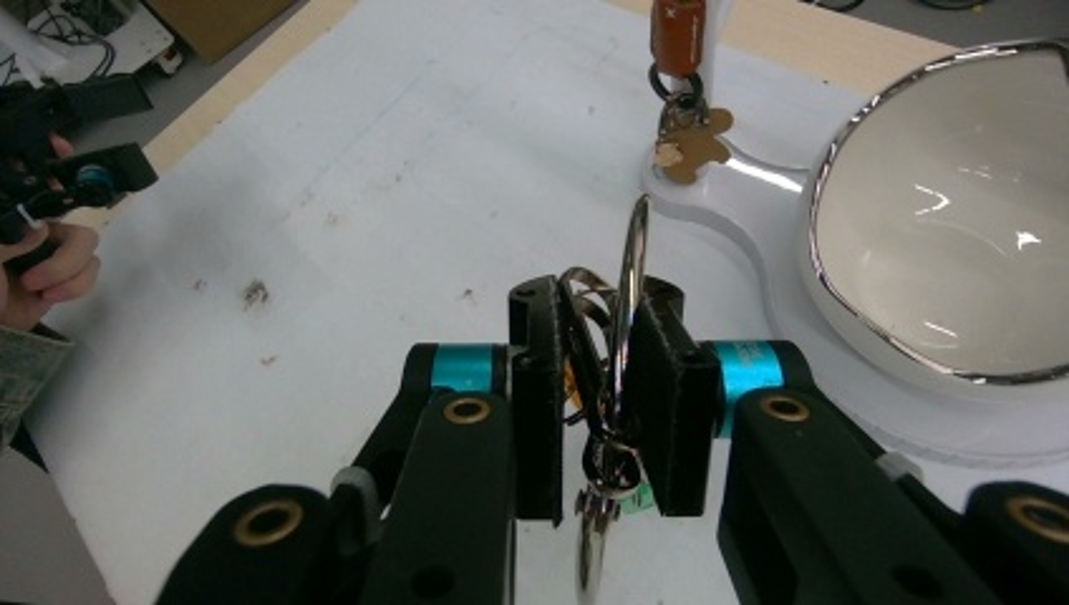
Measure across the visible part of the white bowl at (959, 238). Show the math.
Physical span ≈ 12.5 cm
Edges: (934, 61), (934, 386)
Span in pixels = 386 − 61 = 325 px
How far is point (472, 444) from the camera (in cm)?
6.3
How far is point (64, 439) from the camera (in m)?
0.362
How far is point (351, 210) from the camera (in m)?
0.389
